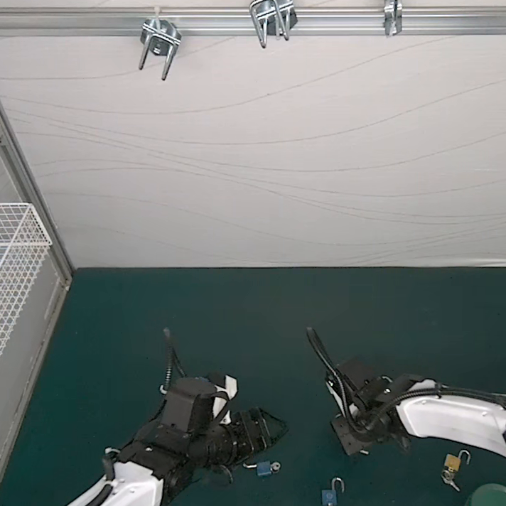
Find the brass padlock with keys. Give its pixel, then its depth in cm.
(453, 463), 92.6 cm
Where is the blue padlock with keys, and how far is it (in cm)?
(329, 497), 88.3 cm
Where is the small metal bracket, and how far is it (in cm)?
(391, 21), 79.8 cm
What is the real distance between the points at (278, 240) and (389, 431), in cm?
63.0
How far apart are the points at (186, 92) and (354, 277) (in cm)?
56.1
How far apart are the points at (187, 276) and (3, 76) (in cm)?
53.4
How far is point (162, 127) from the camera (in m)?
0.992
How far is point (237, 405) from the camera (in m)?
0.826
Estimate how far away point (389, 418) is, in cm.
69.9
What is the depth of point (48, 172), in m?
1.056
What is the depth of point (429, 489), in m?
0.916
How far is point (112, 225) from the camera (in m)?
1.171
